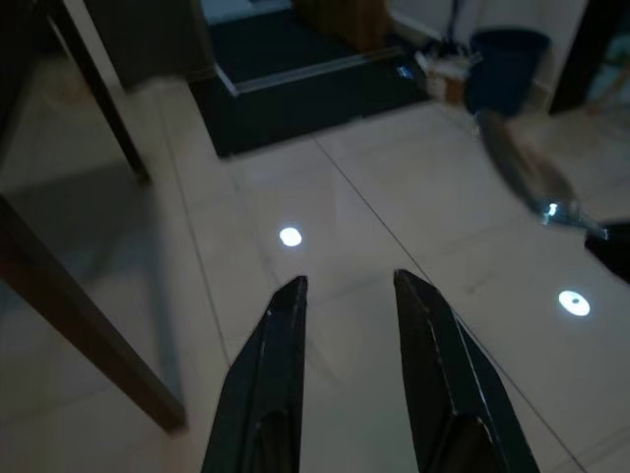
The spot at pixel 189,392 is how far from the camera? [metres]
0.893 metres
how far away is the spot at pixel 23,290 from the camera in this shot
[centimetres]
47.9 centimetres
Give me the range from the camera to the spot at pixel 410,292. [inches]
3.9 inches
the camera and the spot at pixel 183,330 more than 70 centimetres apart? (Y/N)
Y
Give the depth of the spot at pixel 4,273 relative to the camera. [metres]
0.453 metres
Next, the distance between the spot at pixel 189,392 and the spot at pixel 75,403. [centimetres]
25.9 centimetres
